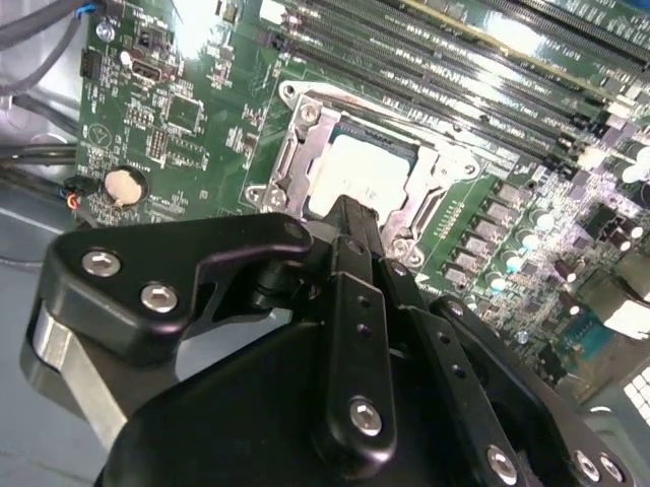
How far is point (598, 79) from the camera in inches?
6.84

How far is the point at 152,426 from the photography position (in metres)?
0.05

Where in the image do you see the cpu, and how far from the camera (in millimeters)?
(355, 169), 196 millimeters

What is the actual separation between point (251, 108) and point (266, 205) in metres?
0.05

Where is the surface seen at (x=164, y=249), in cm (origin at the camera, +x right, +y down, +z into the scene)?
(-3.2, 0.2, 8.1)

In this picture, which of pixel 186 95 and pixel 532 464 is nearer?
pixel 532 464

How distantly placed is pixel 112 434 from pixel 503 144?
0.19 metres

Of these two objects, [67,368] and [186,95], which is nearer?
[67,368]

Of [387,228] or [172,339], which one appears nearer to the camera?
[172,339]

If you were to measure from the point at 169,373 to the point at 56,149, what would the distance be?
212mm

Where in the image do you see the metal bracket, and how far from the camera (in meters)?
(304, 127), 0.192 meters

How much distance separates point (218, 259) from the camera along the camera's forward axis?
0.287ft

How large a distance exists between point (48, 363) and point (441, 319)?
86mm

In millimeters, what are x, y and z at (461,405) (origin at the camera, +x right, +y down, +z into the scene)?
(26, 31, 74)

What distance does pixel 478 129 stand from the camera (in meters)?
0.19

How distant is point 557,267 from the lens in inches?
8.52

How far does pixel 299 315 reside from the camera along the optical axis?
0.358ft

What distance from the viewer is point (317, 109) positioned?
0.19m

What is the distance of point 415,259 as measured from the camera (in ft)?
0.74
